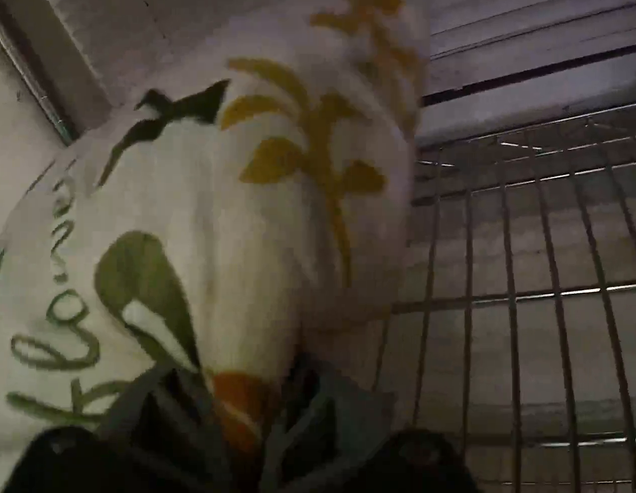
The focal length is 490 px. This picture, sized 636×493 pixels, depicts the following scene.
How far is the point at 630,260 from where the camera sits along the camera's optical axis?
0.47m

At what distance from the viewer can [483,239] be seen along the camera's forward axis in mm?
489

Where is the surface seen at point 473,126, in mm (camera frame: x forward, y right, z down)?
(510, 161, -122)

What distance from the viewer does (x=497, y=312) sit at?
532mm

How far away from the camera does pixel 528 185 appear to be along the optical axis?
0.45 m

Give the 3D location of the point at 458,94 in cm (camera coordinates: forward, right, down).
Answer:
(49.1, 14.2, -15.0)

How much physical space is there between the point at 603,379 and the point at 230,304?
0.59 m

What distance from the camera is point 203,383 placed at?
9.6 centimetres

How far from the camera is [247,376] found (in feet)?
0.31

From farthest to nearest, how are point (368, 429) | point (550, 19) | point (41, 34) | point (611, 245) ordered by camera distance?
point (41, 34), point (611, 245), point (550, 19), point (368, 429)

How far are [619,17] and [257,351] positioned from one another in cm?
46.3

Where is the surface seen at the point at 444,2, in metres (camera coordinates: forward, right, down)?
(0.431, 0.118, -0.218)

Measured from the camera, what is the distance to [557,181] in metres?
0.45

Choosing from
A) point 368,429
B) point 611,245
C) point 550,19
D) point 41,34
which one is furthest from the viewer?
point 41,34

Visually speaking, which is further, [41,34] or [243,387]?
[41,34]

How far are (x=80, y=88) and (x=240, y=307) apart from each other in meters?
0.61

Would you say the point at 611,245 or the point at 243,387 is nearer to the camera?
the point at 243,387

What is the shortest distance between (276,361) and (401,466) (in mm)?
33

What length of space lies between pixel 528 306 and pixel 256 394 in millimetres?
486

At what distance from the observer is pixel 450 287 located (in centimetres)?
52.4

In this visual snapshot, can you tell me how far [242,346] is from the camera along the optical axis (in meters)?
0.10

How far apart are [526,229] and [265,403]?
16.95 inches

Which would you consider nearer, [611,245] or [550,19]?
[550,19]
